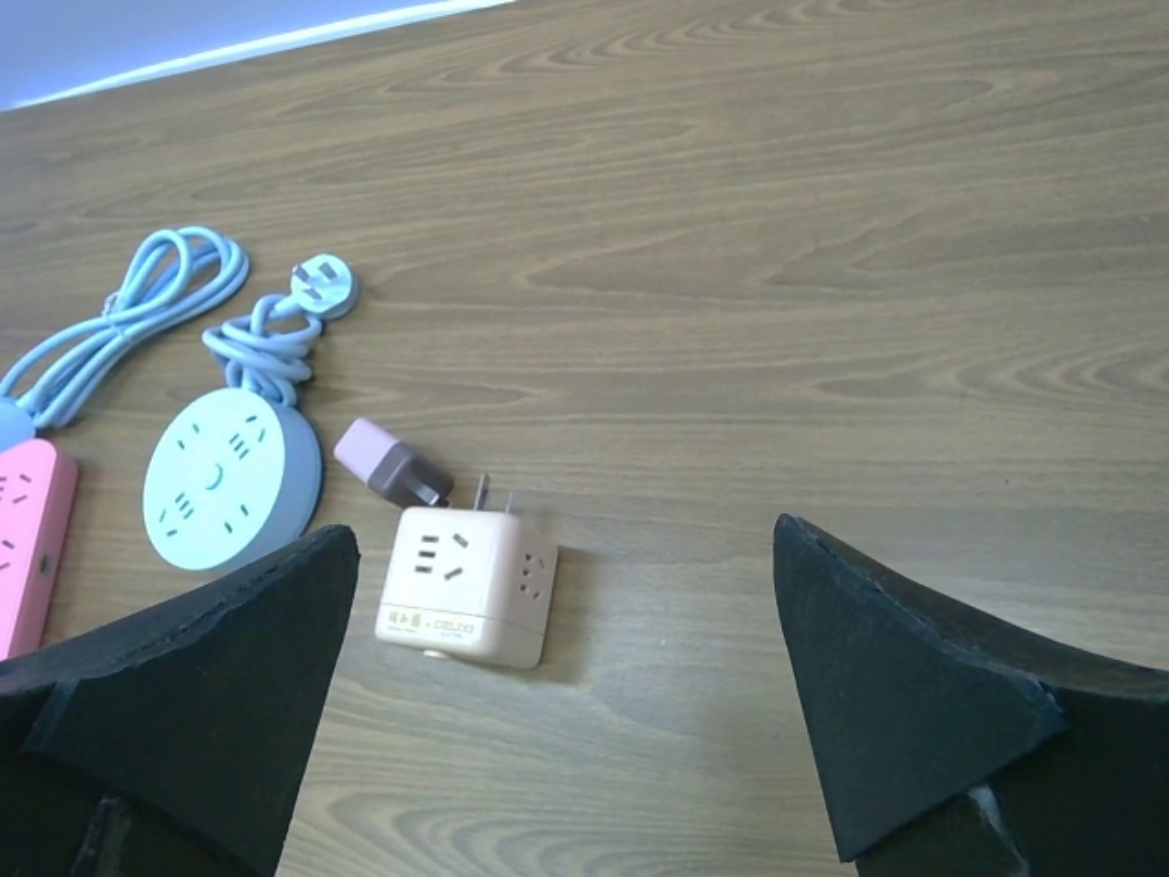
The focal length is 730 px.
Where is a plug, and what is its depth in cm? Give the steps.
Position in the image: (384, 461)
Opposite edges: (377, 494), (411, 447)
Apparent span = √((411 − 377)² + (494 − 447)²) = 58 px
Actual span ≈ 2.7 cm
Depth = focal length × actual span ÷ apparent span = 730 × 2.7 ÷ 58 = 34.0 cm
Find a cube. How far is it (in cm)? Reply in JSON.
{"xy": [466, 585], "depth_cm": 28.2}
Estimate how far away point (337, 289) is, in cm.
42.9
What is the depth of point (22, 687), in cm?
6.8
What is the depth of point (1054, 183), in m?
0.324
